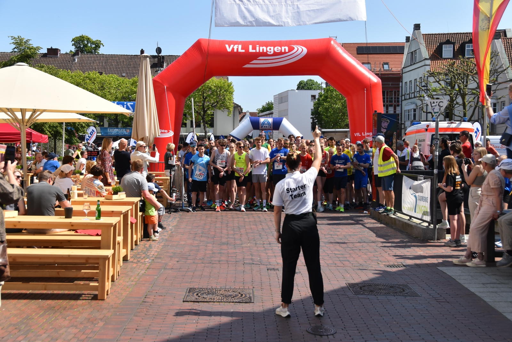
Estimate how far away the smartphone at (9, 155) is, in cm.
650.0
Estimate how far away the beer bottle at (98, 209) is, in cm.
950.0
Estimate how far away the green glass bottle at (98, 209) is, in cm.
950.0
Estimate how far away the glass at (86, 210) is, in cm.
915.0
